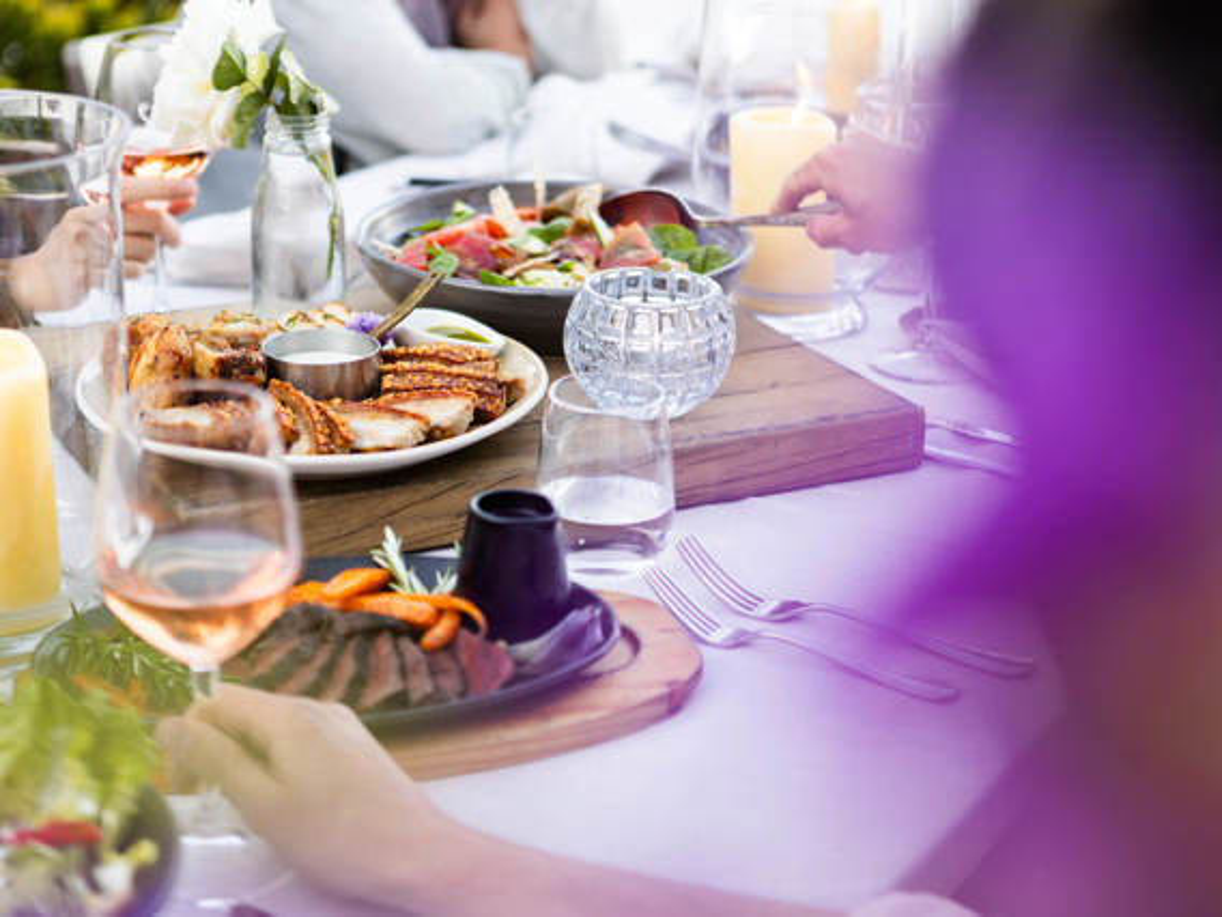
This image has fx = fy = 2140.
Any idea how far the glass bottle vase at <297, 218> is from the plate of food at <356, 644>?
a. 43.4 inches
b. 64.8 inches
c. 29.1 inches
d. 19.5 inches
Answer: d.
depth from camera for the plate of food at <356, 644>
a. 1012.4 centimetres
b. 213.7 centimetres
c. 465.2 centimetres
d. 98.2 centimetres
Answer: d.
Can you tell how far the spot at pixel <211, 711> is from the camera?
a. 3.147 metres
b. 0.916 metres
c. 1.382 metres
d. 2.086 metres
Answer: b.
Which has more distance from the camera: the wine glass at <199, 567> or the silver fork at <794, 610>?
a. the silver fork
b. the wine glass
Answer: a.
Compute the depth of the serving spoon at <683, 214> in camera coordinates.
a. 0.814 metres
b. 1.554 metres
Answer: b.
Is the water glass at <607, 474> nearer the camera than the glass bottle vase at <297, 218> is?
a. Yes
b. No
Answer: a.
